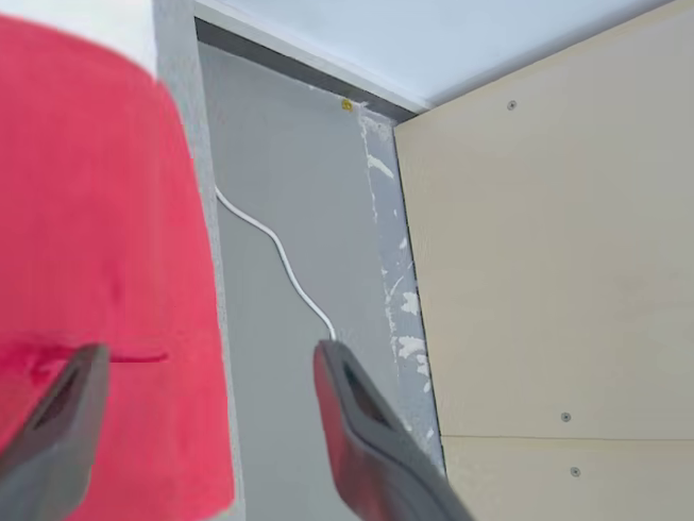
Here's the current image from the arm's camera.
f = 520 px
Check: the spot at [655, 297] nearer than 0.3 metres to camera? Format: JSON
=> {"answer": false}
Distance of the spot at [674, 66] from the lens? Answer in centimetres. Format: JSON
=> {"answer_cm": 70.0}
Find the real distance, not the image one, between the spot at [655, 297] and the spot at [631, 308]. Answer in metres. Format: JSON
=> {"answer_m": 0.025}
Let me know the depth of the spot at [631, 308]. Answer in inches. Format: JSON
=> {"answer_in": 26.5}
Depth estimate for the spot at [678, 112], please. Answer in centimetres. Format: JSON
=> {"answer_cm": 69.0}
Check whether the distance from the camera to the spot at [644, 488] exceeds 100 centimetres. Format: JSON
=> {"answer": false}
